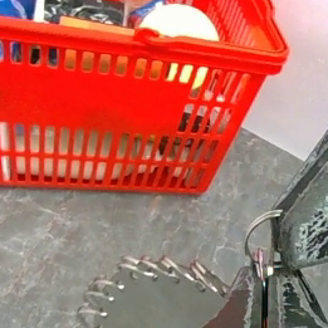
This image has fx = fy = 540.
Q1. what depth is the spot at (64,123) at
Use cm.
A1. Approximately 60.8 centimetres.

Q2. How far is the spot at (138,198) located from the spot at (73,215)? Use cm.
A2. roughly 8.5 centimetres

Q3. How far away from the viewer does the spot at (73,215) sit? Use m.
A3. 0.668 metres, roughly.

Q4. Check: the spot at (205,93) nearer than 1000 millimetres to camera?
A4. Yep.

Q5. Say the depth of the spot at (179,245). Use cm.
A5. It's 65.9 centimetres away.

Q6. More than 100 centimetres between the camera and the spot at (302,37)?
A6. Nope.

